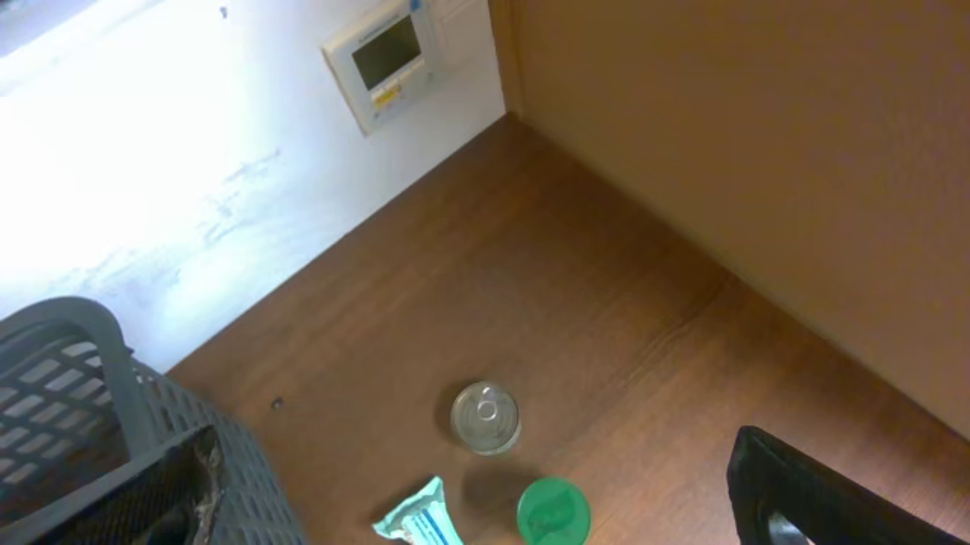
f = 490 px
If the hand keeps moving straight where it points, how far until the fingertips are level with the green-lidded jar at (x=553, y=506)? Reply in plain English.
Ignoring sideways offset, the green-lidded jar at (x=553, y=506) is ahead of the fingertips along the gripper's axis by 23.9 centimetres.
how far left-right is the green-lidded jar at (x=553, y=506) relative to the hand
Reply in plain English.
Seen from the wrist camera, the green-lidded jar at (x=553, y=506) is offset from the fingertips by 6.4 centimetres to the right.
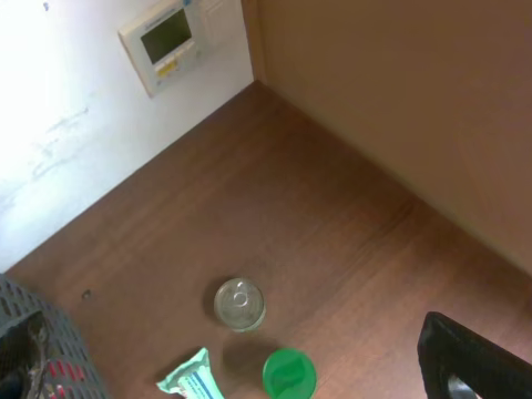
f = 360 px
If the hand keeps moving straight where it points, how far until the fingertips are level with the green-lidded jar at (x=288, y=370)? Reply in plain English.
Ignoring sideways offset, the green-lidded jar at (x=288, y=370) is ahead of the fingertips along the gripper's axis by 23.8 centimetres.
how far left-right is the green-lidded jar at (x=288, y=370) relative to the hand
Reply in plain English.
Seen from the wrist camera, the green-lidded jar at (x=288, y=370) is offset from the fingertips by 6.1 centimetres to the right.
